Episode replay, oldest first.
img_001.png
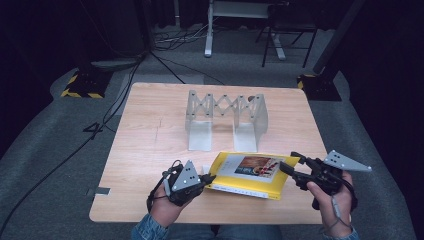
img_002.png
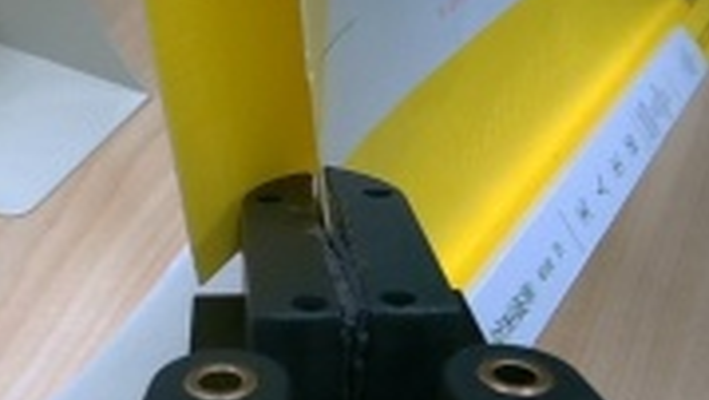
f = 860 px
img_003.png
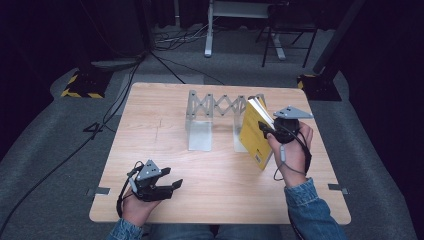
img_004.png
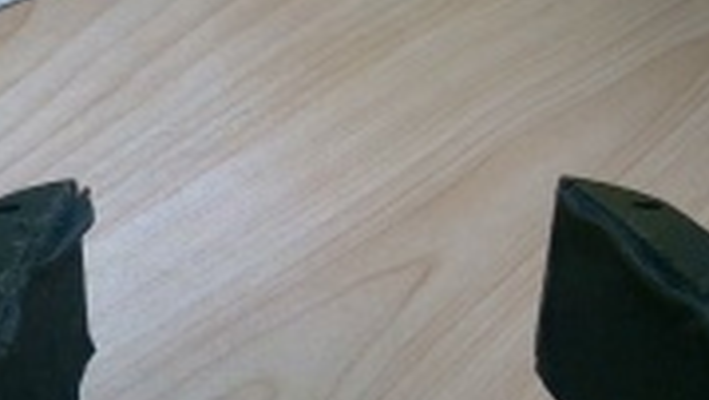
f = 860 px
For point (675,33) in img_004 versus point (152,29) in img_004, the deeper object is point (675,33) in img_004.
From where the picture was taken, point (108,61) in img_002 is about 35.7 cm away.
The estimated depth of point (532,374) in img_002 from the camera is 8.1 cm.
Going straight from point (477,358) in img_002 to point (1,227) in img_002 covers 25.7 cm.
